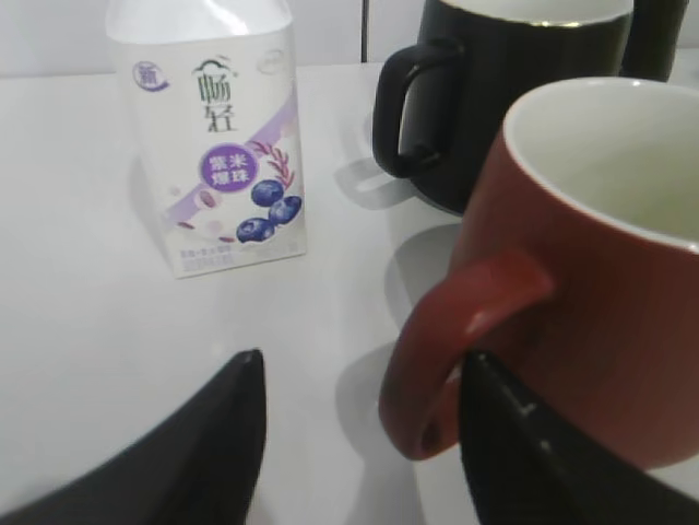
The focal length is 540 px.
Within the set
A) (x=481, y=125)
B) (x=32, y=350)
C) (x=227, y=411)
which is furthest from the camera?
(x=481, y=125)

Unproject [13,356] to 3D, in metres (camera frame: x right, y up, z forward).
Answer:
(-0.113, -0.038, 0.182)

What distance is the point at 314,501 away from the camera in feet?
0.483

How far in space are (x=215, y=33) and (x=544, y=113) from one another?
0.324 feet

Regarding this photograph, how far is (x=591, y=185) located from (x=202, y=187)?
13.0 centimetres

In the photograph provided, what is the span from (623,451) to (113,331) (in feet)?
0.535

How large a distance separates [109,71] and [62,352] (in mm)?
234

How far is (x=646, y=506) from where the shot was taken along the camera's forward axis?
6.4 cm

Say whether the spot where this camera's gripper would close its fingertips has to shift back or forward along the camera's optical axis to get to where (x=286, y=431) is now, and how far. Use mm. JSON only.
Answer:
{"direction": "forward", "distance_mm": 42}

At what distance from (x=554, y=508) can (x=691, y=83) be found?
14.89 inches

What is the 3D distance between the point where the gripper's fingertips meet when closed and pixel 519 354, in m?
0.044

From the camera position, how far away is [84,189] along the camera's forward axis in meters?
0.255

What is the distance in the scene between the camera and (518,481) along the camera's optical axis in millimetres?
83

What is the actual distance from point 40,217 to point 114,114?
95 mm

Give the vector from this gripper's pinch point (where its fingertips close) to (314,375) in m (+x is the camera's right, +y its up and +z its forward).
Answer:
(-0.014, -0.012, 0.057)

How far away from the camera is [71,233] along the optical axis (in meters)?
0.231

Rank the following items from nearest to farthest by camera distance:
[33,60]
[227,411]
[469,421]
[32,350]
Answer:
1. [227,411]
2. [469,421]
3. [32,350]
4. [33,60]

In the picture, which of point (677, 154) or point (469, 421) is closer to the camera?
point (469, 421)

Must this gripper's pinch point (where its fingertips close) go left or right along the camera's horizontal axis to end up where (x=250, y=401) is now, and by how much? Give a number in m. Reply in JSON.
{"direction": "left", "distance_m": 0.021}

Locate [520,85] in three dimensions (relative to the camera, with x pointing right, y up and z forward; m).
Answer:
(0.064, 0.059, 0.203)

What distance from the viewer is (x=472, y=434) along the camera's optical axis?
10.8 cm

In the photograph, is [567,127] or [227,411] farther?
[567,127]

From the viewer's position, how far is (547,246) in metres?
0.120

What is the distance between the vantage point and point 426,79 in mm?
224

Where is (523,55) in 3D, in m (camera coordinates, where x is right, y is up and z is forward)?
(0.063, 0.069, 0.197)

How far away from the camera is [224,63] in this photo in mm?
163

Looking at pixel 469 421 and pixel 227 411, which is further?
pixel 469 421
